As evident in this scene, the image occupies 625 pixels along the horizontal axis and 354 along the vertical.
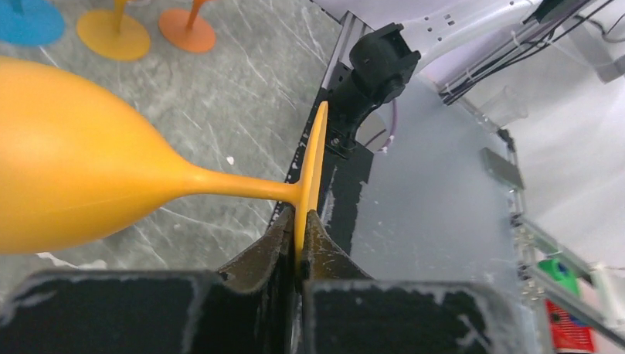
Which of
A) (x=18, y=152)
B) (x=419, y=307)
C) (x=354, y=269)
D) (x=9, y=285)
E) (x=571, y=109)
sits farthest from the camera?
(x=571, y=109)

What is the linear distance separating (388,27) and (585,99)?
845 millimetres

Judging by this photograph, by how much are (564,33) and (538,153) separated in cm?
62.4

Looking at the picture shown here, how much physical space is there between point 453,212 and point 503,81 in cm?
40.9

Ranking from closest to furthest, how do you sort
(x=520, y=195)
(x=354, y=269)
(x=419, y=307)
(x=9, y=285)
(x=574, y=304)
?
(x=419, y=307)
(x=354, y=269)
(x=9, y=285)
(x=574, y=304)
(x=520, y=195)

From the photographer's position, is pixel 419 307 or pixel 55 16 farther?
pixel 55 16

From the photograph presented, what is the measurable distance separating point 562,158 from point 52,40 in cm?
137.8

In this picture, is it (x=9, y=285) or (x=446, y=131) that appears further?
(x=446, y=131)

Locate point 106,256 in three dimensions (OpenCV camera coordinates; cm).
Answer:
(-17.9, 7.0, 28.9)

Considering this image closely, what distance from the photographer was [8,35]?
323 millimetres

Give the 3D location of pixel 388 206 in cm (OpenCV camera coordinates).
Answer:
(11.7, 4.5, 50.8)

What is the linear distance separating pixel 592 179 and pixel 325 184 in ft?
4.056

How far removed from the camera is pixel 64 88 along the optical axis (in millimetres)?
118

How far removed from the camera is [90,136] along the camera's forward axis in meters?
0.115

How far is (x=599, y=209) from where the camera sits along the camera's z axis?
4.243 feet

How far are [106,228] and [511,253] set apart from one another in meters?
0.721

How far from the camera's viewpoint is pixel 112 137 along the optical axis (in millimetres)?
119

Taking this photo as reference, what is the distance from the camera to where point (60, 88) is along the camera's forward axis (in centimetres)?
11.7

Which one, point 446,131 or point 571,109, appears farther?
point 571,109

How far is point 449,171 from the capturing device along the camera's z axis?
2.133 ft

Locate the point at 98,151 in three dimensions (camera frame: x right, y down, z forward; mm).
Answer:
(-74, -9, 115)

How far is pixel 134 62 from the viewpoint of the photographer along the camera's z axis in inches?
15.16

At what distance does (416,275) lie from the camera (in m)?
0.478
